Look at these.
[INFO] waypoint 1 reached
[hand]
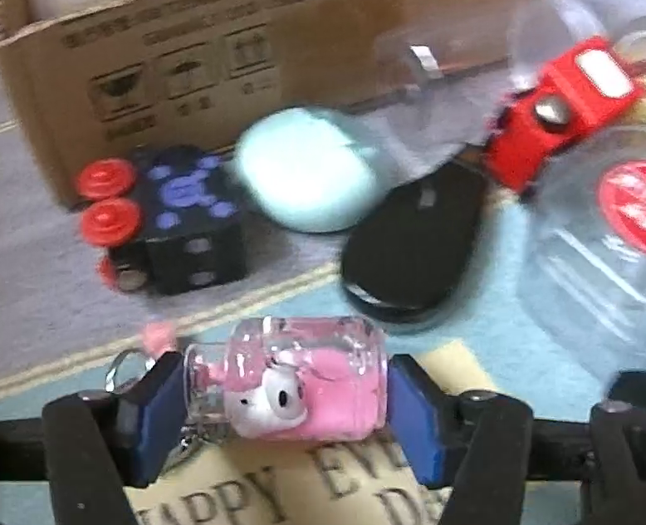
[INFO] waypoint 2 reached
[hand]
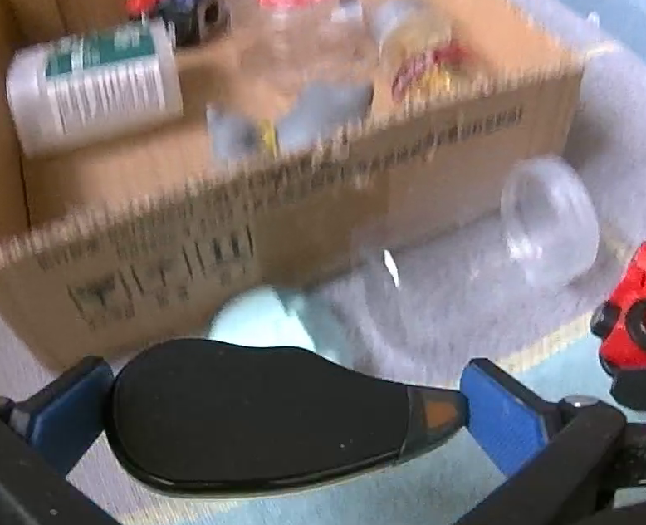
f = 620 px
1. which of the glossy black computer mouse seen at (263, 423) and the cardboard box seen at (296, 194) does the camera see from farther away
That's the cardboard box.
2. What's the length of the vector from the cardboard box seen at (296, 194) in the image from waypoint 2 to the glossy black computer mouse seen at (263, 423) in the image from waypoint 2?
Around 101 millimeters.
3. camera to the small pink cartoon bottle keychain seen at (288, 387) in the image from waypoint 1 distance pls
It's 133 millimeters away.
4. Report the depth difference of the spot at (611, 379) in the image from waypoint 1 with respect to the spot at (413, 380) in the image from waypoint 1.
About 43 millimeters.
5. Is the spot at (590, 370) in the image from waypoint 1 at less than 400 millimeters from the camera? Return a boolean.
True
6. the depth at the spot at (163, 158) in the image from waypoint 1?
Looks like 208 millimeters.
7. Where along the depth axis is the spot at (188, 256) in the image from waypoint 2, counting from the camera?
I'd estimate 215 millimeters.
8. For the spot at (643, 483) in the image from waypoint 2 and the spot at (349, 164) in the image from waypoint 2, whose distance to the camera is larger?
The spot at (349, 164) in the image from waypoint 2 is the farther one.
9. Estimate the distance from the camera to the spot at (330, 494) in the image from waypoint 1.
The depth is 156 millimeters.
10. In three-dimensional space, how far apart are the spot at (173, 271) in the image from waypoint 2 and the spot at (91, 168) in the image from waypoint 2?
104 millimeters
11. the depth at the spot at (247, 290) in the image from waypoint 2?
Looks like 244 millimeters.
